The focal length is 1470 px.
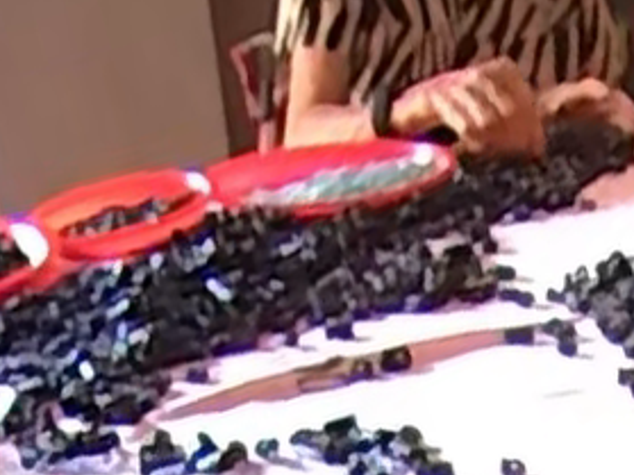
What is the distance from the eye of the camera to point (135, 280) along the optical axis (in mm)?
1033

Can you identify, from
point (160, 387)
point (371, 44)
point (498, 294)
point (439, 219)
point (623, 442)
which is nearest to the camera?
point (623, 442)

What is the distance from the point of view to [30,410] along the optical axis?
34.54 inches

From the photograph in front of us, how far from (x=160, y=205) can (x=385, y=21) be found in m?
0.417

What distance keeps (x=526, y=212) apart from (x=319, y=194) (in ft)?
0.550

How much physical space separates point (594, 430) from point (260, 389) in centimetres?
20.4

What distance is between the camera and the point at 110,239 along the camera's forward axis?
1160 mm

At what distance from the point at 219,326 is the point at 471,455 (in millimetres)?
266

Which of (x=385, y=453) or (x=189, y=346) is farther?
(x=189, y=346)

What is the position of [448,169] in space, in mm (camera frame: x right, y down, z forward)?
(111, -57, 1246)

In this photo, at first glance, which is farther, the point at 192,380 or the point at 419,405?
the point at 192,380

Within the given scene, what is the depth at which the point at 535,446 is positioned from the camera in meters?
0.766

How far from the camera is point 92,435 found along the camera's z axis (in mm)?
834

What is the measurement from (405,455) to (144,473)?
0.143m

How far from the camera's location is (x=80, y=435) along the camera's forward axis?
839mm

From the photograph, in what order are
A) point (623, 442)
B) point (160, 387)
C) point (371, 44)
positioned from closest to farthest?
point (623, 442)
point (160, 387)
point (371, 44)

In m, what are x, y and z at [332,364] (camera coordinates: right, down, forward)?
(0.010, 0.077, 0.896)

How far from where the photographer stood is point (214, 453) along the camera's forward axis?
771 millimetres

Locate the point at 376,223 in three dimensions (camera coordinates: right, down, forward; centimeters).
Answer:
(4.7, -1.1, 116.2)

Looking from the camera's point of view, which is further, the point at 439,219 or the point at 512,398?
the point at 439,219

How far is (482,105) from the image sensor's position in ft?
4.086

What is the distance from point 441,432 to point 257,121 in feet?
3.167

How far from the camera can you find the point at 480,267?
1051 mm
